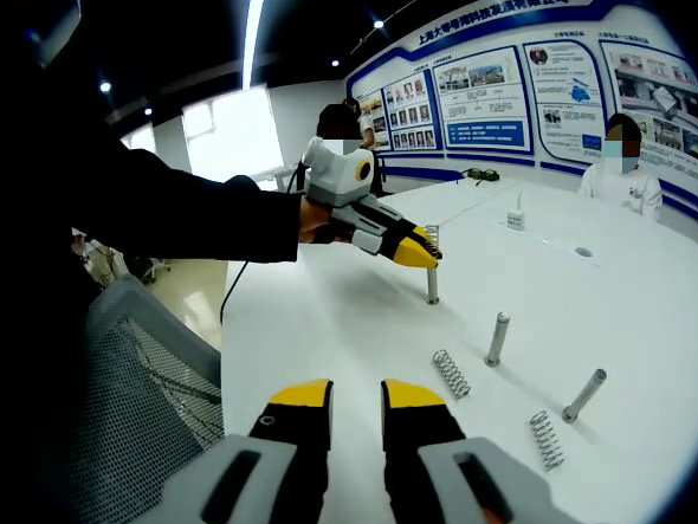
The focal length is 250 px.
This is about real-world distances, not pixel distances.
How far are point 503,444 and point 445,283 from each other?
23.9cm

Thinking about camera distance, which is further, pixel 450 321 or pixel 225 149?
pixel 225 149

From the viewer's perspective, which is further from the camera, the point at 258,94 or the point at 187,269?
the point at 258,94

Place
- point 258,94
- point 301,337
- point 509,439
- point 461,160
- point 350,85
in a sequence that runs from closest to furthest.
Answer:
point 509,439, point 301,337, point 461,160, point 258,94, point 350,85

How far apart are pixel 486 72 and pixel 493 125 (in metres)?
0.57

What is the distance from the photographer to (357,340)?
0.27m

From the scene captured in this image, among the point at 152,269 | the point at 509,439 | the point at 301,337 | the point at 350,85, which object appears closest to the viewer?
the point at 509,439

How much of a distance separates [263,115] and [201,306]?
344.8 centimetres

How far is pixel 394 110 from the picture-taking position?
3.11 meters

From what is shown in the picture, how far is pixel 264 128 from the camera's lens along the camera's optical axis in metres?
3.79

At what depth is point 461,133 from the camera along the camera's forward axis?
225.2 centimetres

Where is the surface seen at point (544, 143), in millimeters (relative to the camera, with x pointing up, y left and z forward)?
(1012, -1640, 1439)

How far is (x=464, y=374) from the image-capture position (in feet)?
0.64

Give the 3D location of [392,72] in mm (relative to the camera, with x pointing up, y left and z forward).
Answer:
(2707, -587, 2767)

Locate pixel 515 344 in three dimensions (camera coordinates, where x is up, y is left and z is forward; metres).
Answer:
(-0.086, -0.171, 0.206)

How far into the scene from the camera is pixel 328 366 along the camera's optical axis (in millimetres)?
242

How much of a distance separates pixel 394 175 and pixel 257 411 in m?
3.98

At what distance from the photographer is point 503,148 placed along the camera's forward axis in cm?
187.4

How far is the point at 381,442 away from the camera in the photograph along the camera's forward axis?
0.15 metres

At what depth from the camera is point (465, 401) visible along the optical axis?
0.556ft

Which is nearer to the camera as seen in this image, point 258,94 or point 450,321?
point 450,321

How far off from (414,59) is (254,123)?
2842mm

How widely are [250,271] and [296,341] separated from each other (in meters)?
0.27
